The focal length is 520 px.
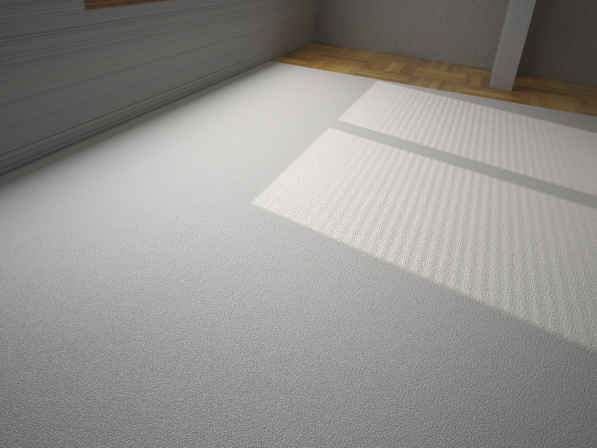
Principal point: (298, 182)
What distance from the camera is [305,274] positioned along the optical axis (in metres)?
1.85

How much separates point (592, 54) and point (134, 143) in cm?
473

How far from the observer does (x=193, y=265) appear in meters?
1.84

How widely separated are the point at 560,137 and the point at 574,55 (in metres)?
2.23

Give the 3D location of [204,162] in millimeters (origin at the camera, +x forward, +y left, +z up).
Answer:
(2665, 484, 105)

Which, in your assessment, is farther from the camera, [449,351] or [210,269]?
[210,269]

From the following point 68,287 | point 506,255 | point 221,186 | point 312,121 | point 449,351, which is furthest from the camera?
point 312,121

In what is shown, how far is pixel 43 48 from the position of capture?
238cm

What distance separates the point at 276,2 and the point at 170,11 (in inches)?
70.8

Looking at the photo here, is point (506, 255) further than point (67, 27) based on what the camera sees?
No

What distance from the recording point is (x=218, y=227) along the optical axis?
2093mm

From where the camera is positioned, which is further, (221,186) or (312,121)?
(312,121)

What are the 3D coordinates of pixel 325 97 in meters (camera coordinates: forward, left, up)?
(4.01, -0.21, 0.67)

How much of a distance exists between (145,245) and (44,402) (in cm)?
73

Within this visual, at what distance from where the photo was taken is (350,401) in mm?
1352

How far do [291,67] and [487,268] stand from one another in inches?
128

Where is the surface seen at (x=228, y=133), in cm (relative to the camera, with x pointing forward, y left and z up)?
(309, 42, 30)

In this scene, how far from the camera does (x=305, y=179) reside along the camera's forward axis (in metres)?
2.59

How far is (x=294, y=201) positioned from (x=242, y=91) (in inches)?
71.6

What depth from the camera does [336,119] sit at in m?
3.53

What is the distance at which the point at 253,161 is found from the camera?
273 centimetres

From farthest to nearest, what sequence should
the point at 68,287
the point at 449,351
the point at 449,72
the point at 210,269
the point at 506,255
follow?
the point at 449,72
the point at 506,255
the point at 210,269
the point at 68,287
the point at 449,351

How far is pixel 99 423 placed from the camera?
123 cm
